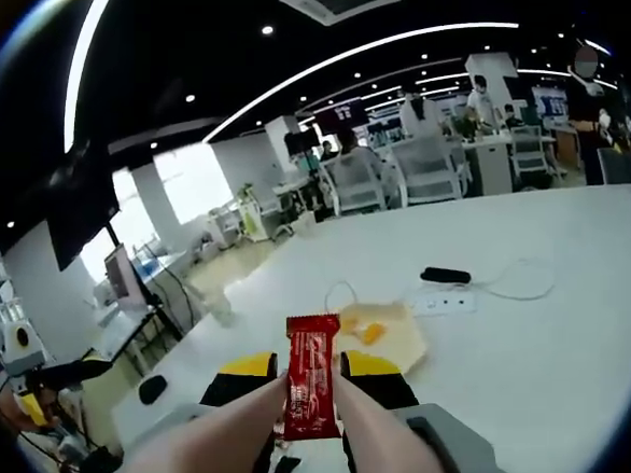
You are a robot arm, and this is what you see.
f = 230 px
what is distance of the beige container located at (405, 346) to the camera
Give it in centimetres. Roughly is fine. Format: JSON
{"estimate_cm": 32}
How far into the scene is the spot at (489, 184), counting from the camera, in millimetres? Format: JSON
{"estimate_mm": 1974}
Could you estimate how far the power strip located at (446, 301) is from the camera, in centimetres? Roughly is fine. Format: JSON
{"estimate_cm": 38}
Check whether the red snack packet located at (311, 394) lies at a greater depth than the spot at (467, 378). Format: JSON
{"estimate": false}
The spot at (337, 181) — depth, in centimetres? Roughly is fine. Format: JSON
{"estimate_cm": 209}
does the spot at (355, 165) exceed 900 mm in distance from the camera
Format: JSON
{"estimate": true}
